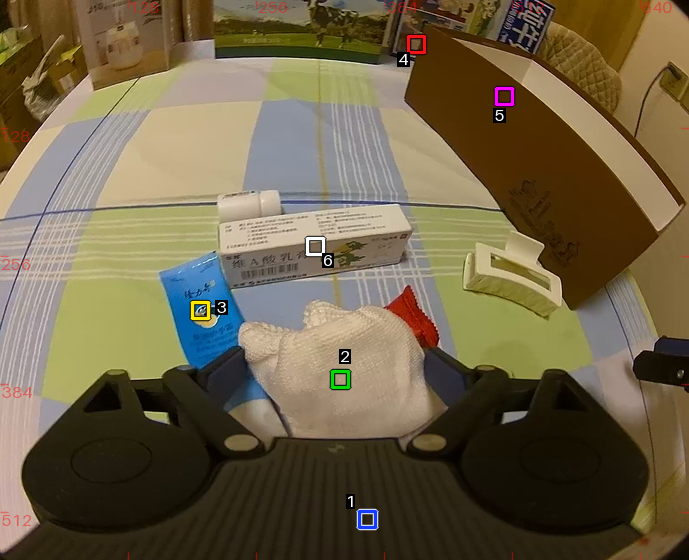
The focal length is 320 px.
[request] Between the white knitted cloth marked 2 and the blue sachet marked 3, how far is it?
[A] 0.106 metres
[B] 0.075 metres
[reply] [A]
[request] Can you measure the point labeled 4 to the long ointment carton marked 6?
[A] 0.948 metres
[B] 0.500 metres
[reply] [B]
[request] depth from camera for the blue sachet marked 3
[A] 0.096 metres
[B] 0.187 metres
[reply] [B]
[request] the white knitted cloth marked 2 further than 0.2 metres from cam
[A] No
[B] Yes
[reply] [A]
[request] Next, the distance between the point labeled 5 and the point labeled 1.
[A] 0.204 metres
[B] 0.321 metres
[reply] [B]
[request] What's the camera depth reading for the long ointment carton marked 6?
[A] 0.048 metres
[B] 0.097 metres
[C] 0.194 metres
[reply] [C]
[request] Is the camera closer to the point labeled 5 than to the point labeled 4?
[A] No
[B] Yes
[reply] [B]
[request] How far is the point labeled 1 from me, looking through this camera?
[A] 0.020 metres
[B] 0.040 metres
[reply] [B]
